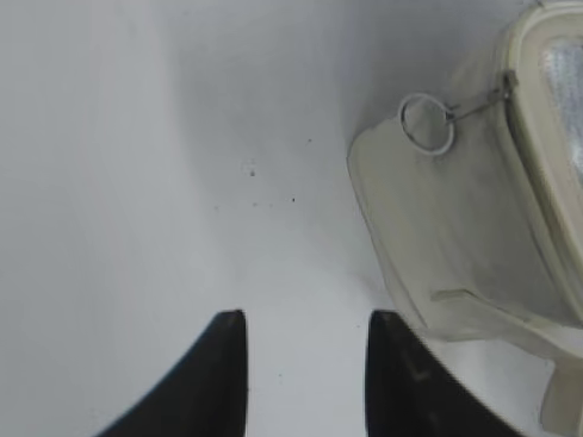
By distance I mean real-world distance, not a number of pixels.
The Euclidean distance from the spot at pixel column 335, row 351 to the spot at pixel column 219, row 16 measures 207 mm.
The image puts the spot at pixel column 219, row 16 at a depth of 347 mm.
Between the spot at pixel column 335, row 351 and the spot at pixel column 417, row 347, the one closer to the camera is the spot at pixel column 417, row 347.
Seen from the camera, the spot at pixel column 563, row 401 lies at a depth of 313 mm.
